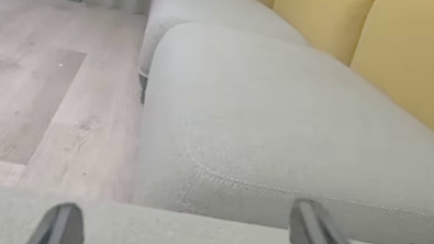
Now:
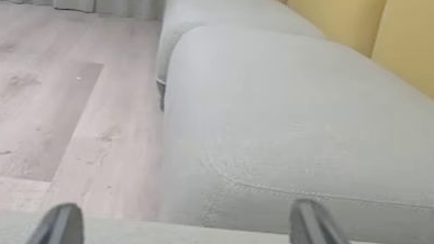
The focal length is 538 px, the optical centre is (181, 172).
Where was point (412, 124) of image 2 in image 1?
[384, 131]
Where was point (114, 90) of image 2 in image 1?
[96, 80]
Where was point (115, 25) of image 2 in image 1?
[101, 16]
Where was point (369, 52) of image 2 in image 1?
[348, 61]
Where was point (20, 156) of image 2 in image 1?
out of view
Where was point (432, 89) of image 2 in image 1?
[406, 101]
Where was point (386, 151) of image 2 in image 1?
[356, 154]
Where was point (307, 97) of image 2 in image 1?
[285, 98]
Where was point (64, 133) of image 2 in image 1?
[43, 118]
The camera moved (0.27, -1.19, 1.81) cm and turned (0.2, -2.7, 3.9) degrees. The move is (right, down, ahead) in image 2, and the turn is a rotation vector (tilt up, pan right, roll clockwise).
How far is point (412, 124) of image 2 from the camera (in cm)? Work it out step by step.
Match in image 1: (384, 131)
Lens distortion: small
With the camera's turn undone = (384, 131) rotated by (-0.2, 2.7, -3.9) degrees = (410, 117)
Parallax in y = 117 − 124 = -7 px, too small to triangulate
Depth ≈ 88.5 cm
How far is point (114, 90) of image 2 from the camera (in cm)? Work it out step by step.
Match in image 1: (96, 80)
Lens distortion: small
With the camera's turn undone = (96, 80) rotated by (-0.2, 2.7, -3.9) degrees = (116, 88)
Parallax in x = 116 − 114 = 2 px, too small to triangulate
Depth ≈ 209.0 cm
